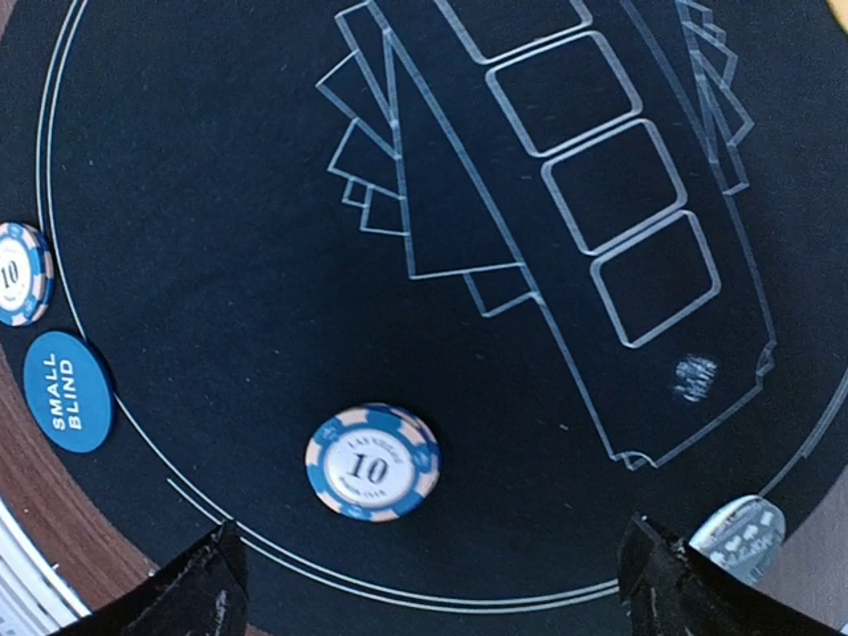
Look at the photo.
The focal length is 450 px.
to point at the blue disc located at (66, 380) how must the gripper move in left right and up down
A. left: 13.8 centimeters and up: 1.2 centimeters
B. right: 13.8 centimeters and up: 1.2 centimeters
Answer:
A.
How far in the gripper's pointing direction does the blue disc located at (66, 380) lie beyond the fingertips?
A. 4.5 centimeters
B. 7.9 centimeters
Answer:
A.
